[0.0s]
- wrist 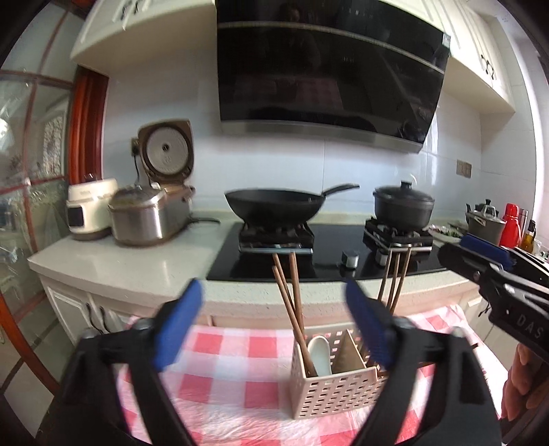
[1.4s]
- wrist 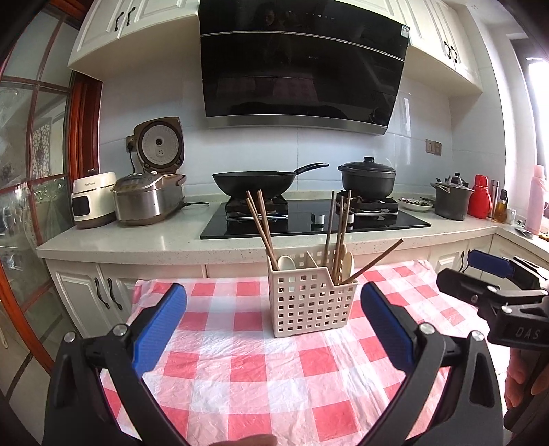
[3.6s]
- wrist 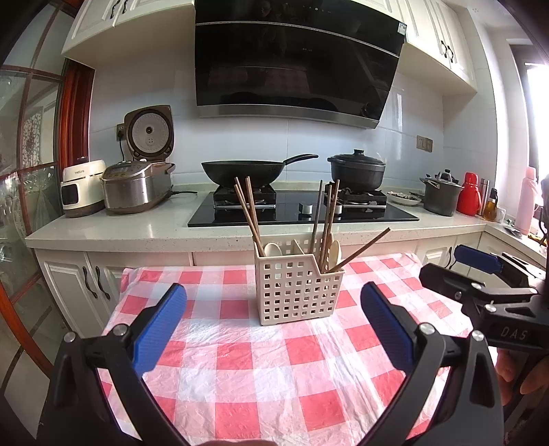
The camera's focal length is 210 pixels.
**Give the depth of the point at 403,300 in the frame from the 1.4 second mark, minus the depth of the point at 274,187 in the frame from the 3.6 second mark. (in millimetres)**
-640

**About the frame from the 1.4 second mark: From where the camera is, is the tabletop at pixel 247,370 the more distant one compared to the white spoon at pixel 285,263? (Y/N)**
N

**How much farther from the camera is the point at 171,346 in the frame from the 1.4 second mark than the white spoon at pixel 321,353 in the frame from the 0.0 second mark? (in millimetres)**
65

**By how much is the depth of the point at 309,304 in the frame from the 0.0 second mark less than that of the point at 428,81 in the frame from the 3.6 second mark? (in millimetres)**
501

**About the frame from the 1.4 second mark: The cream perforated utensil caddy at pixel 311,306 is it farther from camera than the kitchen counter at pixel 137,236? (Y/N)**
N

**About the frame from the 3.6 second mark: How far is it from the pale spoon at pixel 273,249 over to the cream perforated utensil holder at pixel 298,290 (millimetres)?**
88

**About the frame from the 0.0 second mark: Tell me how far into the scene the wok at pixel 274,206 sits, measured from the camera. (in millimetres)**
528

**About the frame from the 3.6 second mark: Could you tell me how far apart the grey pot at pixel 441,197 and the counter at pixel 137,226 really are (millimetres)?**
1207

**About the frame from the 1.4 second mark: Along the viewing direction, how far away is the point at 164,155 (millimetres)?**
883

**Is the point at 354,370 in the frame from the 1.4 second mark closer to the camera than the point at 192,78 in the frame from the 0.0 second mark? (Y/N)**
Y

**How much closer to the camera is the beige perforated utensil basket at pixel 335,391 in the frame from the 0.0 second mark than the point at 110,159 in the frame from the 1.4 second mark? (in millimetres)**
734

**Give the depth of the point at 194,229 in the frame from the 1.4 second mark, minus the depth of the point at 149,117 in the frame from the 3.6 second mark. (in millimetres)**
-109

